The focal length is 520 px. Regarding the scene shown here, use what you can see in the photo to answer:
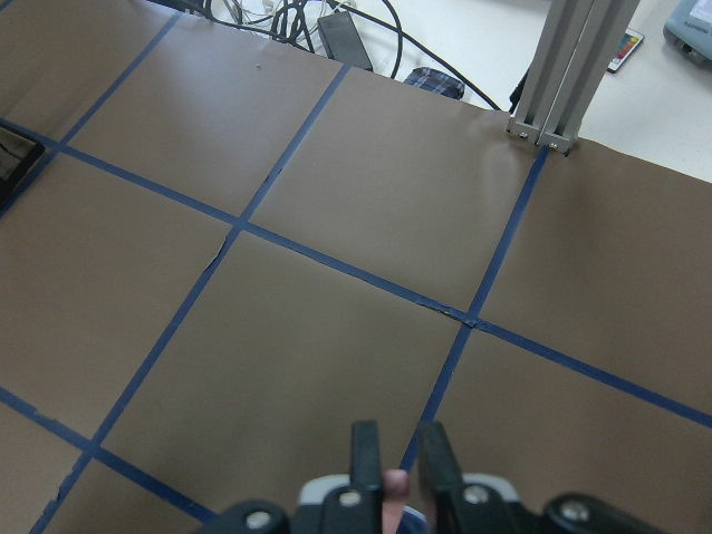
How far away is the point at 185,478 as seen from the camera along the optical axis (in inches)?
16.58

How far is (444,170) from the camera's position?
21.14 inches

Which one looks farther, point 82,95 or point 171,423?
point 82,95

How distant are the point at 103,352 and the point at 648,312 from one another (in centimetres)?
49.1

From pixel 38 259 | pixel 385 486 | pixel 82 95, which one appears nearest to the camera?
pixel 385 486

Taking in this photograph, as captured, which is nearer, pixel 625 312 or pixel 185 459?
pixel 185 459

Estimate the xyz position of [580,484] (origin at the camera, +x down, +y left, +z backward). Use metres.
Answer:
(0.169, -0.175, -0.402)

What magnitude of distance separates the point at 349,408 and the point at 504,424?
12.8cm

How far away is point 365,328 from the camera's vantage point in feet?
1.53

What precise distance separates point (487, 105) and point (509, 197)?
0.19 metres

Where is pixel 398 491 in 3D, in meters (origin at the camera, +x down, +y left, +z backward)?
(0.061, -0.012, -0.140)

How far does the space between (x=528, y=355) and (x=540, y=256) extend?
98 millimetres

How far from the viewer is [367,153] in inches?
21.75

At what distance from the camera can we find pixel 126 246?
519 millimetres

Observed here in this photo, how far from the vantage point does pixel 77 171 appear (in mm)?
565

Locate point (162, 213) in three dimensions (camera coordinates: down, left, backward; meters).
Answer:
(-0.055, 0.199, -0.534)

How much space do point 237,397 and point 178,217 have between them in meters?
0.20

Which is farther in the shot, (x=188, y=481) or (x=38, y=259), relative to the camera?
(x=38, y=259)

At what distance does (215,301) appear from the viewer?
1.600 ft

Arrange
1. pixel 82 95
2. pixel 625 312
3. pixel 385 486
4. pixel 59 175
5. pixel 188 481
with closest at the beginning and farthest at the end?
pixel 385 486
pixel 188 481
pixel 625 312
pixel 59 175
pixel 82 95

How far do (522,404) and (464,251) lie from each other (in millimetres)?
148

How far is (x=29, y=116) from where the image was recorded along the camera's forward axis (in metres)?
0.60

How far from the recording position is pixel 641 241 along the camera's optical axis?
0.49 metres
